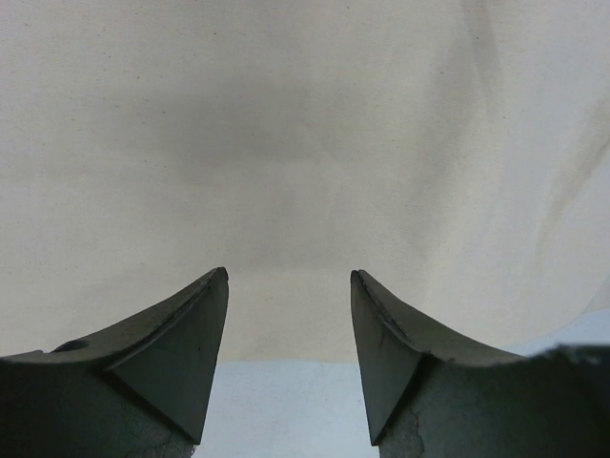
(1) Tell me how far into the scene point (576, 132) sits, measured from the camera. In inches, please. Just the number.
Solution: 8.2
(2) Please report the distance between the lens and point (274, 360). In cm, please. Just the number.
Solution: 27.7
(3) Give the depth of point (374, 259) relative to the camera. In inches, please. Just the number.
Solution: 9.8
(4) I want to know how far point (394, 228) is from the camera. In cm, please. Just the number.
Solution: 23.8
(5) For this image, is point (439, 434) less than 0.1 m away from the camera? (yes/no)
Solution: Yes
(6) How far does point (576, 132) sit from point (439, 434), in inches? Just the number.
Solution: 8.6
